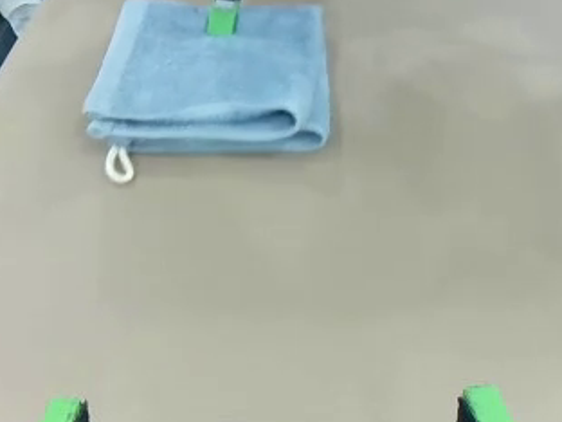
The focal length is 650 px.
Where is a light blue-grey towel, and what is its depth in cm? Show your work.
Pixel: (177, 91)
Edges: (98, 75), (326, 75)
Span in pixels = 326 - 98 = 228 px
Physical span ≈ 18.9 cm
Depth = focal length × physical span / span in pixels = 650 × 18.9 / 228 = 53.9 cm
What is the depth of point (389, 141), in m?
0.502
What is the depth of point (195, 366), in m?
0.386
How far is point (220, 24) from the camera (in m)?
0.529
